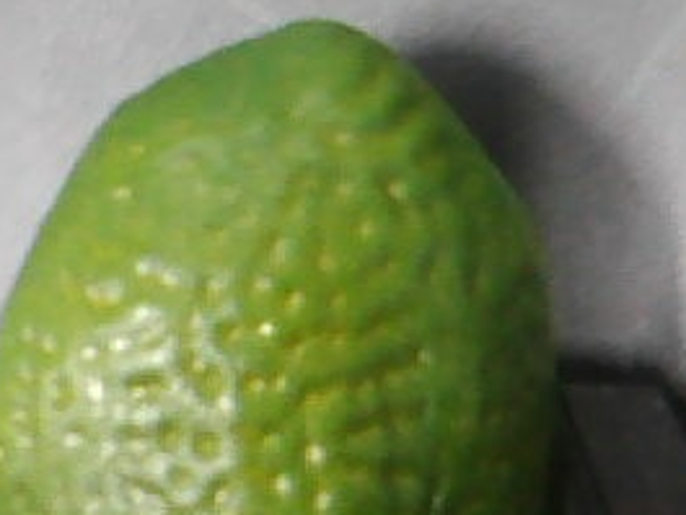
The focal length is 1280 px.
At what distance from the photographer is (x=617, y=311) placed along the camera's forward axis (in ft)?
0.429

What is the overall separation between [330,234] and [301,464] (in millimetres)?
17

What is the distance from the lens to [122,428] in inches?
3.89

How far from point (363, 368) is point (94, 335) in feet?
0.069

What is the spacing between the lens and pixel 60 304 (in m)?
0.101

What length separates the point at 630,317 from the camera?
0.428 ft

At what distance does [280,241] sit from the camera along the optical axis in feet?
0.319

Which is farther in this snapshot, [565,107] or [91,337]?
[565,107]

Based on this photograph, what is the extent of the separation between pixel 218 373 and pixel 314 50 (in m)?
0.030

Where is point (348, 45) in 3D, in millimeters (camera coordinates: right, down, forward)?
(1, -18, 109)

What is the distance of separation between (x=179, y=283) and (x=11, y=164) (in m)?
0.057

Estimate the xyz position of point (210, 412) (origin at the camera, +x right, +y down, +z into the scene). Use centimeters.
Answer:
(-1.0, 1.2, 9.7)

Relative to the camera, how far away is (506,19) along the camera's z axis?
131 millimetres

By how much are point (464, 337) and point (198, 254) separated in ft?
0.072

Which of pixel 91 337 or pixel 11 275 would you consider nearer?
pixel 91 337

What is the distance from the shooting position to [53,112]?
0.476ft

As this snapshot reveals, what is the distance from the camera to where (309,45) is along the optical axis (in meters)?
0.109

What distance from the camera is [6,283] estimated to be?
14.9 cm

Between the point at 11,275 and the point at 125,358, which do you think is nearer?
the point at 125,358

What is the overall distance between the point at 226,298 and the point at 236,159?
1.1 centimetres

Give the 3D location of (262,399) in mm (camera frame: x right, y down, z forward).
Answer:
(-6, 11, 96)
